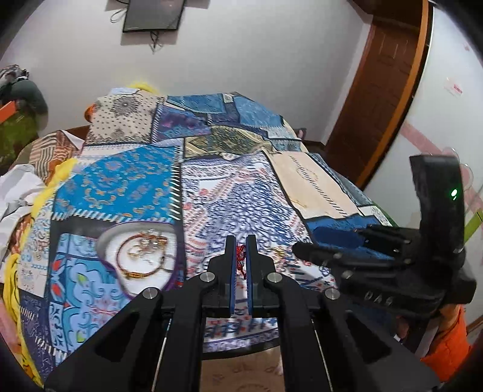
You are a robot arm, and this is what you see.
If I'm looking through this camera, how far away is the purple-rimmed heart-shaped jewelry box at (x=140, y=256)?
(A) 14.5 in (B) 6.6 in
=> (B)
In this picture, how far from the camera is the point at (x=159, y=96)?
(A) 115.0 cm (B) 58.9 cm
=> (B)
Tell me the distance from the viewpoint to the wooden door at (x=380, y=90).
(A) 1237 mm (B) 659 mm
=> (A)
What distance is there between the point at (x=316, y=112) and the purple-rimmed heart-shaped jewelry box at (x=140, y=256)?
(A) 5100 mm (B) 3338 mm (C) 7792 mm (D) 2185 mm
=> (D)
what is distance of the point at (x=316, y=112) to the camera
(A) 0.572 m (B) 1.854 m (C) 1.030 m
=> (B)
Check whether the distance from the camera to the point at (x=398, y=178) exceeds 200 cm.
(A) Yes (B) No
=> (B)
